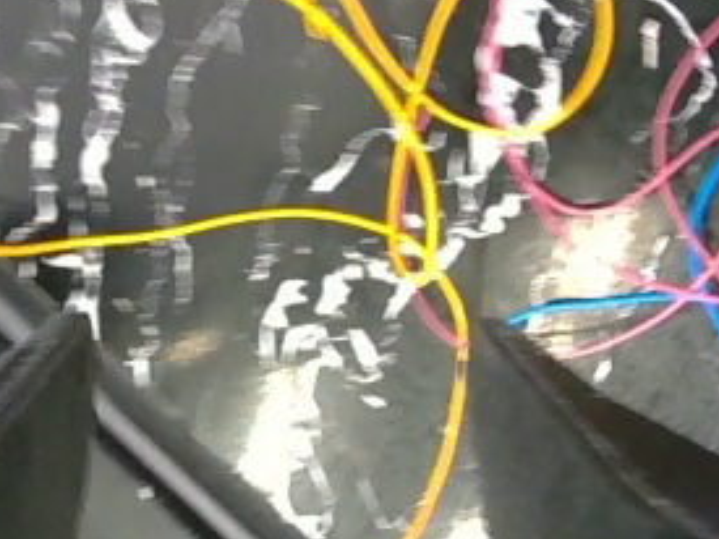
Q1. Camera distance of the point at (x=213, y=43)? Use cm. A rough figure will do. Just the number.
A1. 34

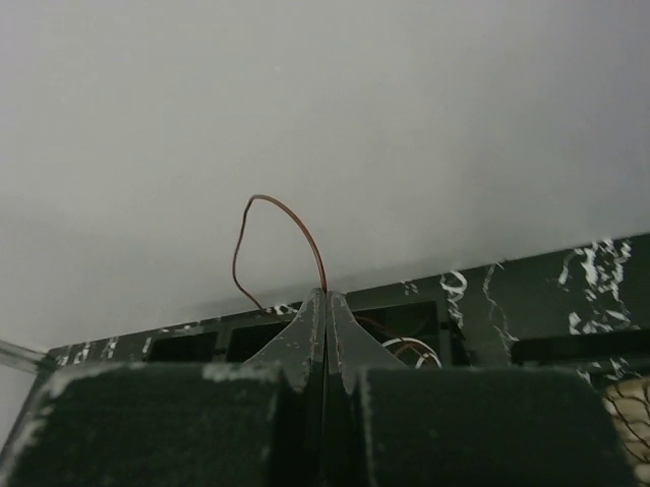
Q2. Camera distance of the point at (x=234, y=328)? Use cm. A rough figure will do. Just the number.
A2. 43

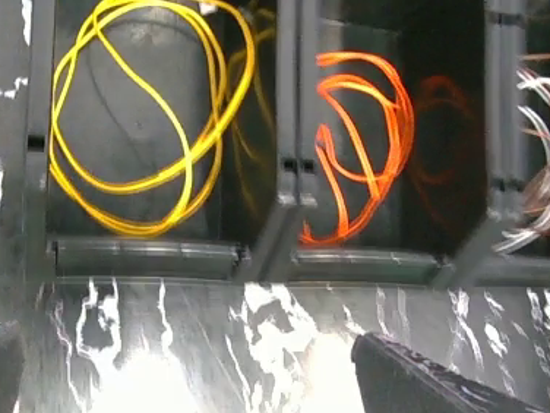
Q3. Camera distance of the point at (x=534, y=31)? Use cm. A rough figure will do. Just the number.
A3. 40

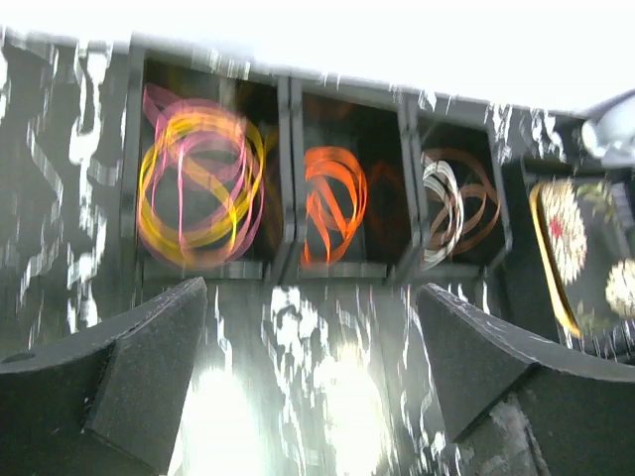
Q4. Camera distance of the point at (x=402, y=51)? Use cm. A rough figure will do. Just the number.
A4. 41

